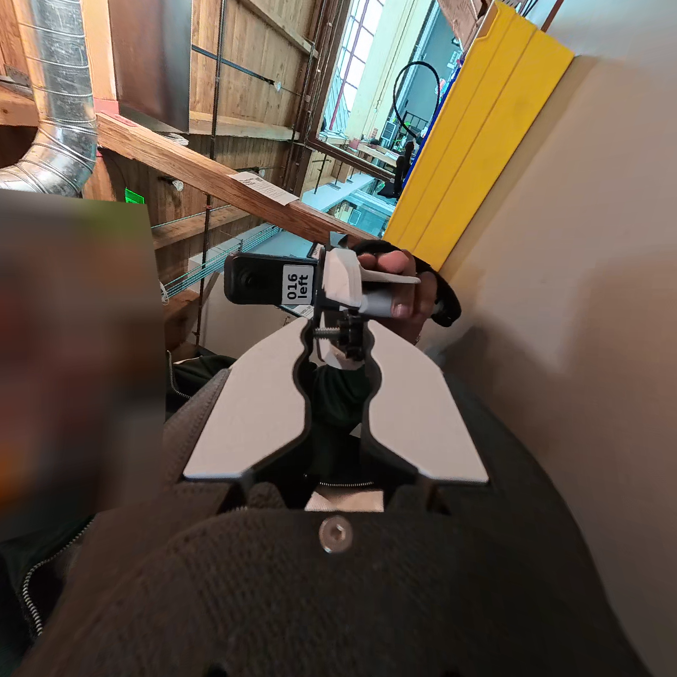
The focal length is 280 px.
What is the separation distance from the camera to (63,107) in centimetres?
153.0

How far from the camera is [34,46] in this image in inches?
53.33

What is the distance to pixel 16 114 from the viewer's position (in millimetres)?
1612

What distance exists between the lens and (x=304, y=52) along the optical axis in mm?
4808

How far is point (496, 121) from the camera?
33.1 centimetres

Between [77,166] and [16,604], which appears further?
[77,166]

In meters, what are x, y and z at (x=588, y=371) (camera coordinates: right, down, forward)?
(0.108, 0.014, 0.123)

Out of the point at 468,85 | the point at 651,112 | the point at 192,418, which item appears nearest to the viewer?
the point at 192,418

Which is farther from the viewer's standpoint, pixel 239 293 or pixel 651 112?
pixel 239 293

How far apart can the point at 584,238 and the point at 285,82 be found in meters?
6.315

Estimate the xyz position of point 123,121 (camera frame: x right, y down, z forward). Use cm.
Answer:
(-144.3, -145.4, 190.7)

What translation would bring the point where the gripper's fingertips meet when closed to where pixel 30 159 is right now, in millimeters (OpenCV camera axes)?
(-1682, -972, 1406)

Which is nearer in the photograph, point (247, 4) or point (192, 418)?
point (192, 418)

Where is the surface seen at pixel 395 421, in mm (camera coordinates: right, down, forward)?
(16, 23, 78)

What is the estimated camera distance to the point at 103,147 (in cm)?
200.9

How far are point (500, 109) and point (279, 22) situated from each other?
16.652ft

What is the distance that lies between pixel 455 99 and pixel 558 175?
18.0cm

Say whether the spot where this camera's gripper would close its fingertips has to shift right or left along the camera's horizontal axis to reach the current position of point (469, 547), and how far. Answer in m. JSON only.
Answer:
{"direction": "right", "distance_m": 0.023}

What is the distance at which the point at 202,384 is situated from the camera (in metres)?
0.416

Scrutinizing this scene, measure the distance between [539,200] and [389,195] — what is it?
214.2 cm

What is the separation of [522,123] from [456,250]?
0.501ft

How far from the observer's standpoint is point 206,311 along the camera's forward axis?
4597 millimetres

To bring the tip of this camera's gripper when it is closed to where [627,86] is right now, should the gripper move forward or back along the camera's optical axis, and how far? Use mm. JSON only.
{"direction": "forward", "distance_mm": 43}

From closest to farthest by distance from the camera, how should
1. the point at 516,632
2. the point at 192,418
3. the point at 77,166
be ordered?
the point at 516,632 → the point at 192,418 → the point at 77,166

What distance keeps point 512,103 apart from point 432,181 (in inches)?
4.24

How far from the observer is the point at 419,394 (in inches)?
3.43

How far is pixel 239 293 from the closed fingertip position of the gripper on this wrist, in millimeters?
139
